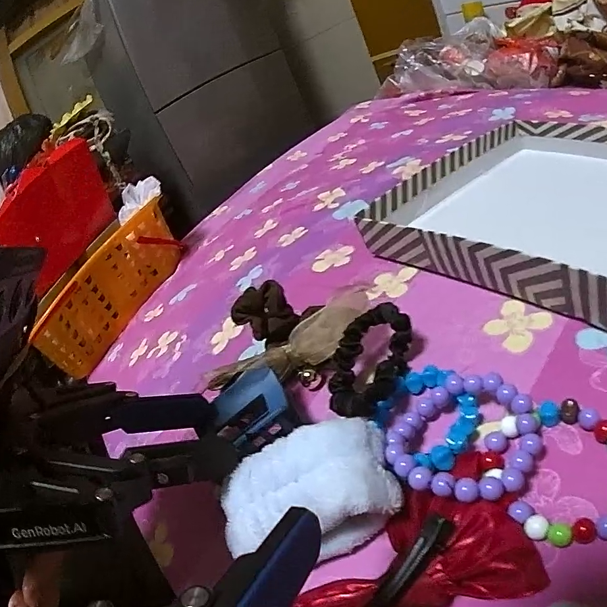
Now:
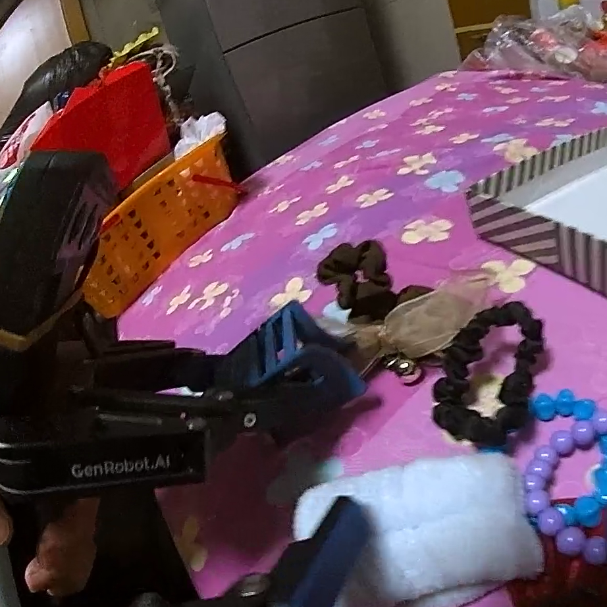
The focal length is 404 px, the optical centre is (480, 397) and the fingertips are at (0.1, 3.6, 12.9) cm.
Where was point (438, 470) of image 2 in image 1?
[308, 433]
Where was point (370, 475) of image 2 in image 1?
[267, 447]
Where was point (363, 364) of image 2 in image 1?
[278, 376]
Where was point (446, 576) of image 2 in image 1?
[319, 515]
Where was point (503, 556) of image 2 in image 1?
[357, 493]
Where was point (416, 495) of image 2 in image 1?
[293, 454]
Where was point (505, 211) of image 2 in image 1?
[384, 229]
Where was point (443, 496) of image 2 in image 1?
[311, 452]
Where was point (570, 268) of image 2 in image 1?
[441, 267]
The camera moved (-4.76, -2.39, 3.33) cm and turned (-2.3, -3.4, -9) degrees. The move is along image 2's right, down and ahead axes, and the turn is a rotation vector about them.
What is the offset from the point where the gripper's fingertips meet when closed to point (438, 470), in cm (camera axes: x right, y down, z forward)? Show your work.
In image 1: (308, 433)
Lens distortion: too large to triangulate
Estimated depth ≈ 12.2 cm
Right of the camera = (x - centre x) * depth / focal length = (438 - 480) * 12.2 / 404 = -1.3 cm
Down from the camera = (y - centre y) * depth / focal length = (470 - 397) * 12.2 / 404 = 2.2 cm
From the fingertips = (right, down, depth) - fingertips = (-1.3, 2.2, 12.2) - (0.1, 3.6, 12.9) = (-1.4, -1.4, -0.7) cm
Is that point where the fingertips would close? maybe
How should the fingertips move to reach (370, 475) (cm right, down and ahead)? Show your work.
In image 1: (267, 447)
Lens distortion: too large to triangulate
Estimated depth ≈ 12.8 cm
Right of the camera ≈ -3.6 cm
Down from the camera ≈ 2.6 cm
From the fingertips = (right, down, depth) - fingertips = (-3.6, 2.6, 12.8) - (0.1, 3.6, 12.9) = (-3.7, -1.0, -0.1) cm
Is that point where the fingertips would close? maybe
